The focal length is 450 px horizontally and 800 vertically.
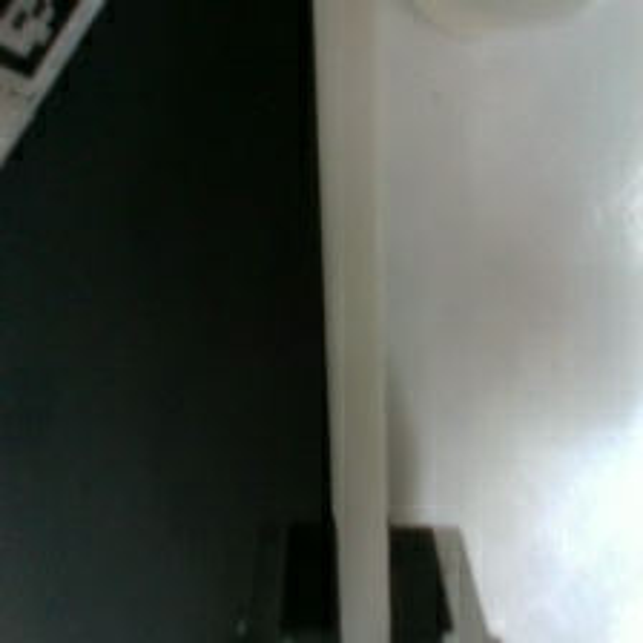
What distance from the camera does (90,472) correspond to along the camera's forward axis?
3.97 inches

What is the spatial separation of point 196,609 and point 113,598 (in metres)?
0.018

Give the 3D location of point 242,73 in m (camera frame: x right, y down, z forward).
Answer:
(-0.017, -0.029, 0.095)

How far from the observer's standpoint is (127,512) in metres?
0.101

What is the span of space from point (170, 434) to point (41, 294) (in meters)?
0.032

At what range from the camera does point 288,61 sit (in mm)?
96

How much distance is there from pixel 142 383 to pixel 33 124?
0.123 feet

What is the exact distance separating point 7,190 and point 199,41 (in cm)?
4.3

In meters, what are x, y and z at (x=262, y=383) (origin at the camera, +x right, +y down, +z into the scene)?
(-0.015, 0.009, 0.110)

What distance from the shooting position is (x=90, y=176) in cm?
9.6

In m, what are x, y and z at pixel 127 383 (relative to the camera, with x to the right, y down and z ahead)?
(-0.046, 0.009, 0.105)

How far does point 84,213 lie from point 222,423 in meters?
0.039

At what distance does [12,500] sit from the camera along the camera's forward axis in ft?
0.326

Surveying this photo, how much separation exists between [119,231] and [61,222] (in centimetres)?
1.1

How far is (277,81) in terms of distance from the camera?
0.316 ft

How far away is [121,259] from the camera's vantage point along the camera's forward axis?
0.102m

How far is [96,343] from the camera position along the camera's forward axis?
104 millimetres

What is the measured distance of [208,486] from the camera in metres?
0.104
